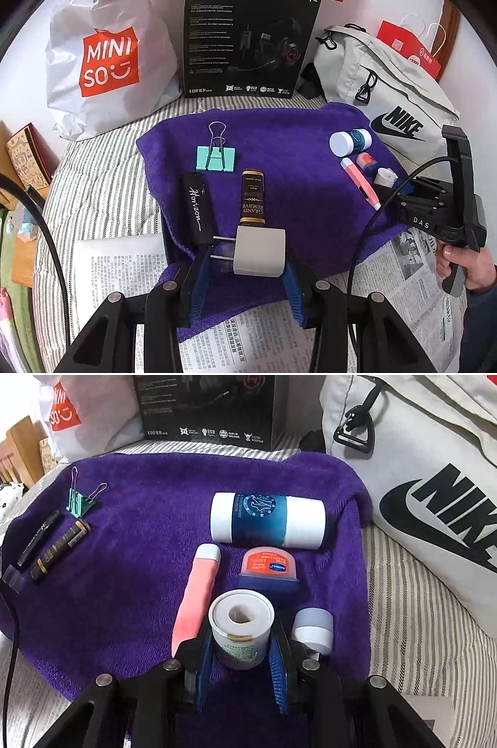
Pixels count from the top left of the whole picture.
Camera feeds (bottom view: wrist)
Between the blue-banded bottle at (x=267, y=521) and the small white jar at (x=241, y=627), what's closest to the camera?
the small white jar
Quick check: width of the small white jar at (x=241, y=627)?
2.7 centimeters
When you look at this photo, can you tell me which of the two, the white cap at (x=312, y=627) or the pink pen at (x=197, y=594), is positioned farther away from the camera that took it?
the pink pen
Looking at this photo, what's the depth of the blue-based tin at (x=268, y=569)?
12.8 centimeters
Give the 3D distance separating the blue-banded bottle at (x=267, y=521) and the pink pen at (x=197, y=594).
6.2 centimeters
